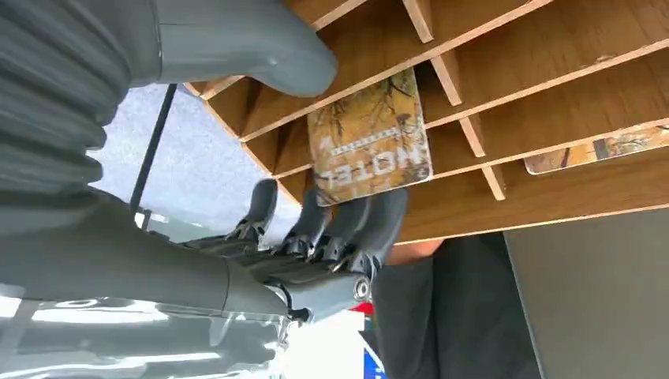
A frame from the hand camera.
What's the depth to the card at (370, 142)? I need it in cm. Seen from the camera, the card at (370, 142) lies at a depth of 12.6 cm.
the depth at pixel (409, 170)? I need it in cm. The z-distance from the camera to pixel (409, 170) is 11.7 cm.
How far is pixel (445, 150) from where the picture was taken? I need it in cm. Pixel (445, 150) has a depth from the camera of 13.6 cm.
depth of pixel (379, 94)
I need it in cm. Pixel (379, 94) lies at roughly 12.5 cm from the camera.
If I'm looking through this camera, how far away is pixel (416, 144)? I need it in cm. The estimated depth of pixel (416, 144) from the camera is 11.6 cm.
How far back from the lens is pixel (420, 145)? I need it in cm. The distance between the lens and pixel (420, 145) is 11.5 cm.
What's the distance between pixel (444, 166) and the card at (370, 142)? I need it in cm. Straight-line distance, pixel (444, 166) to the card at (370, 142): 3.1 cm.
